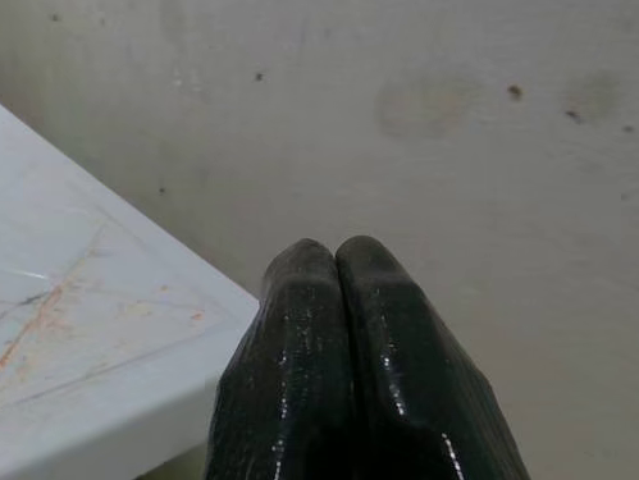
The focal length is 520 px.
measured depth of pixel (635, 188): 11.5 inches.
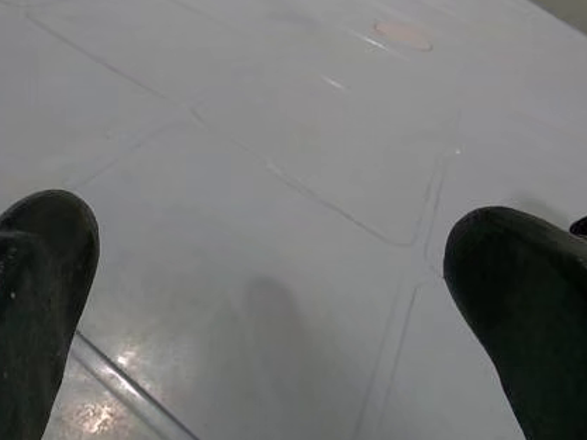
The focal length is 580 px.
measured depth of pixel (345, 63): 13.6 inches.
